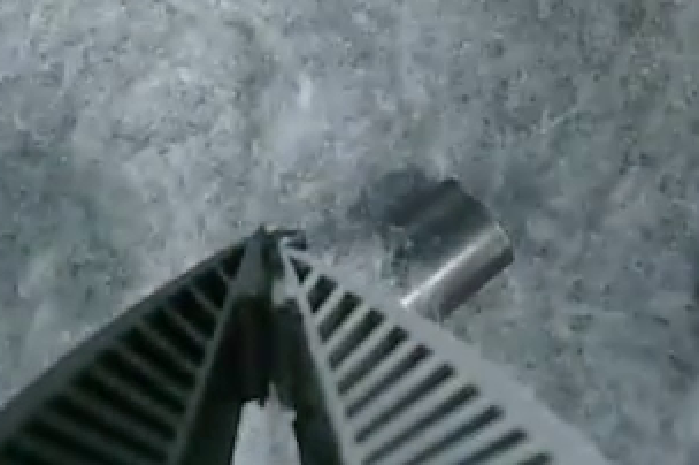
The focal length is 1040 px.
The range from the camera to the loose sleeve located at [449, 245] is 6.3 inches.
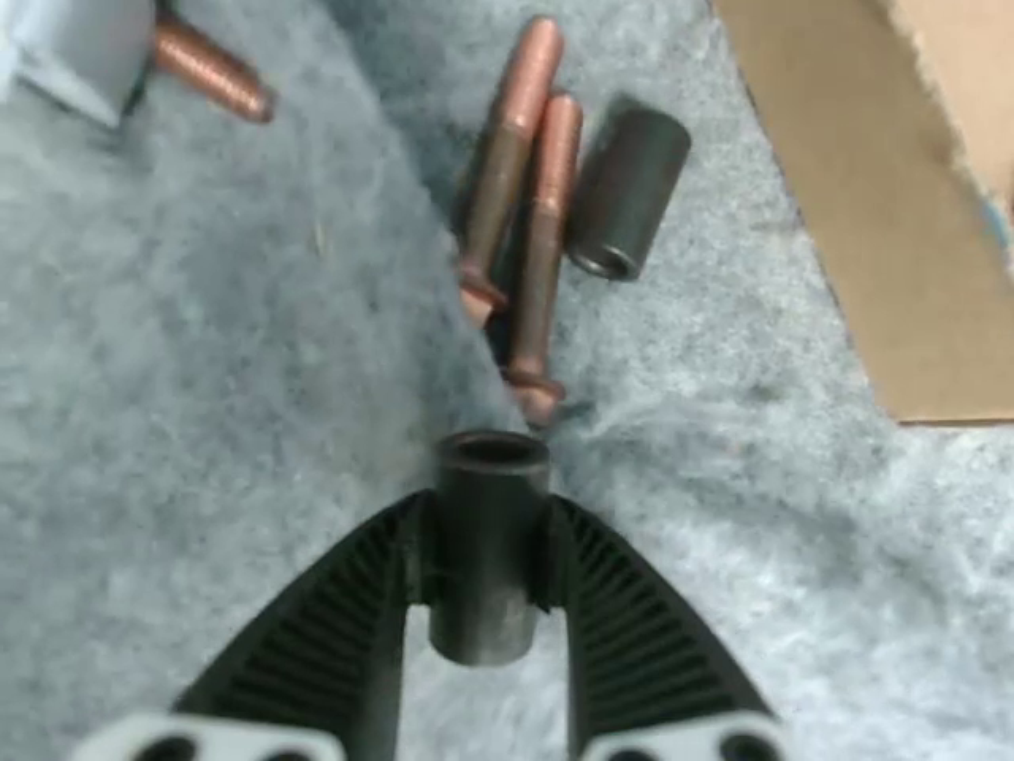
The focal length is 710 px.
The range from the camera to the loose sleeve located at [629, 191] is 6.1 inches.
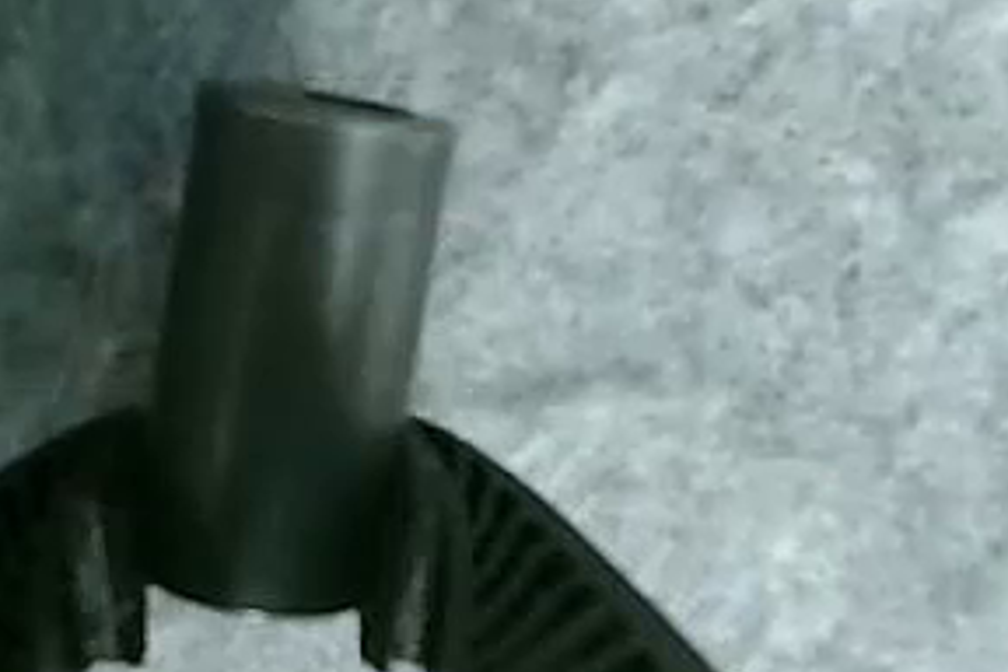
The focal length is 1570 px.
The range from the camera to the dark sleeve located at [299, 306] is 4.4 inches.
